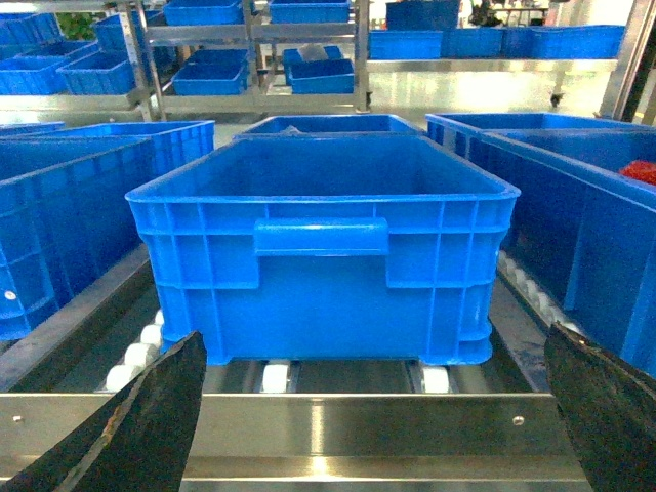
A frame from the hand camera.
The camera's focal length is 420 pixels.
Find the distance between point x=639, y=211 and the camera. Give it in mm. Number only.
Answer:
330
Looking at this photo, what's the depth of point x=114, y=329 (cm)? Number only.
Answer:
45.6
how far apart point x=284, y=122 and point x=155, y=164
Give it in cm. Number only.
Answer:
42.9
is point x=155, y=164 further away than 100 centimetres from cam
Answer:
No
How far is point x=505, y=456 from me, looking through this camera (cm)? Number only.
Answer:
34.7
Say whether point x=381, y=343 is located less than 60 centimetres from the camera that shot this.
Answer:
Yes
